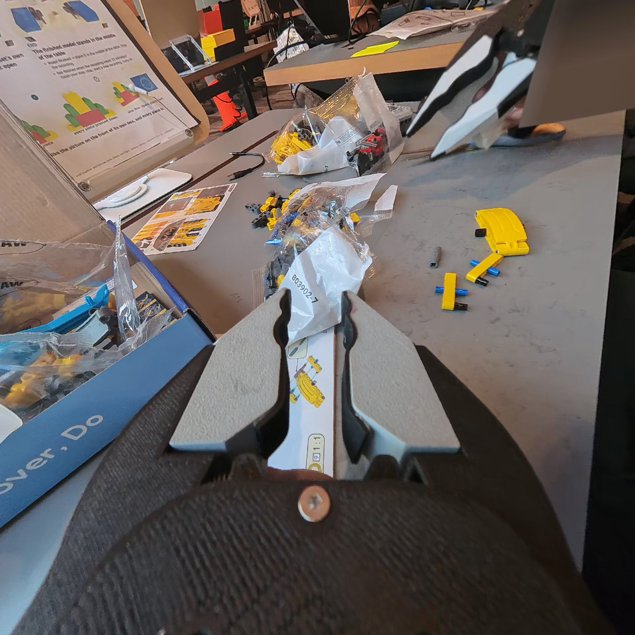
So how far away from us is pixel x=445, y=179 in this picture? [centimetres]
34 centimetres
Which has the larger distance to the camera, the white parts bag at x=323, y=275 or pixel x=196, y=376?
the white parts bag at x=323, y=275
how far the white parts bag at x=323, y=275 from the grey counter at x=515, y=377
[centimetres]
14 centimetres
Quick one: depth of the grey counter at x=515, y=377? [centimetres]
17 centimetres
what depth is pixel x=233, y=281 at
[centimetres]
29 centimetres
